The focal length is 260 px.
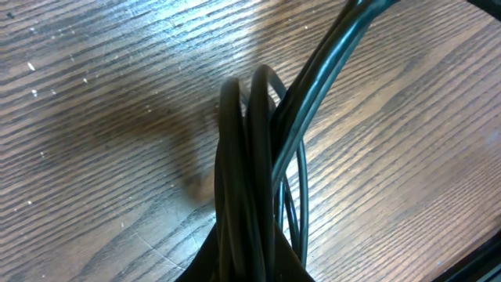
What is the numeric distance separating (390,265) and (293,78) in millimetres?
179

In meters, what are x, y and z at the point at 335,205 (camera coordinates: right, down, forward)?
(0.058, 0.044, 0.175)

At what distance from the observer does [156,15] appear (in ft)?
0.375

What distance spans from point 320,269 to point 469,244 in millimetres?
164

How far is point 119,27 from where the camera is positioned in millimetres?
111

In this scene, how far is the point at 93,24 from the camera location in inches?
4.25

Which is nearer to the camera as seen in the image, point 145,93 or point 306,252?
point 145,93

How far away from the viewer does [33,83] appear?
10.7cm

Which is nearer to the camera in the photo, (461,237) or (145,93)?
(145,93)

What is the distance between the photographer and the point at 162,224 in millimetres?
140

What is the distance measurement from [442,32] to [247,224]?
0.187 m

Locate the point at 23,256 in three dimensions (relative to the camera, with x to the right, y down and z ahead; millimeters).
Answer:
(-111, 56, 123)

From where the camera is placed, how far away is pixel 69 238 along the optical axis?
0.418 feet

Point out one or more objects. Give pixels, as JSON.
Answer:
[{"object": "cables", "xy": [250, 172]}]

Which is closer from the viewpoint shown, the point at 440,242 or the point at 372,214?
the point at 372,214

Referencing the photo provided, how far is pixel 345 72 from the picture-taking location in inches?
5.93

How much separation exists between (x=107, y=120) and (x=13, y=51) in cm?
4.3

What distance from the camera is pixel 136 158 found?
12.7 cm
